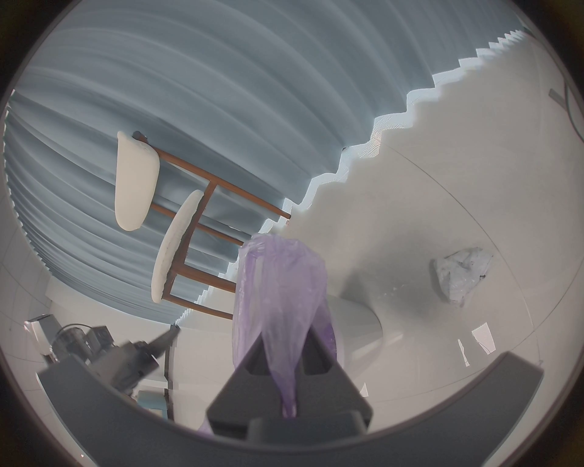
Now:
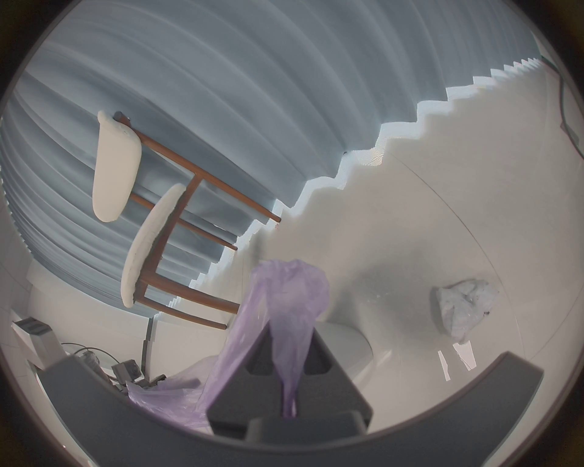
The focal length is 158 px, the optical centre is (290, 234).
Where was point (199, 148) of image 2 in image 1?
[212, 157]
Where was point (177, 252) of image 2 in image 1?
[196, 254]
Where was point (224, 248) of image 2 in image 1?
[240, 248]
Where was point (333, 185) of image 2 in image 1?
[336, 179]
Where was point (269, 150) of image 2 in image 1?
[274, 153]
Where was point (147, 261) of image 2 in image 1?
[177, 255]
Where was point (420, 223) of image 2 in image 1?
[415, 204]
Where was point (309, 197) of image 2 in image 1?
[315, 193]
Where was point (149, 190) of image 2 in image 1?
[168, 199]
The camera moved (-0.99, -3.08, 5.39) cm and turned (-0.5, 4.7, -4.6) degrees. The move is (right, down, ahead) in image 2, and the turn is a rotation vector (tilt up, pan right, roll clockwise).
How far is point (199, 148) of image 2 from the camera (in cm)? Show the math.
Match in image 1: (212, 157)
Lens distortion: too large to triangulate
Estimated depth ≈ 48.0 cm
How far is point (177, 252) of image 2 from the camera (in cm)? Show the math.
Match in image 1: (196, 254)
Lens distortion: too large to triangulate
Estimated depth ≈ 80.9 cm
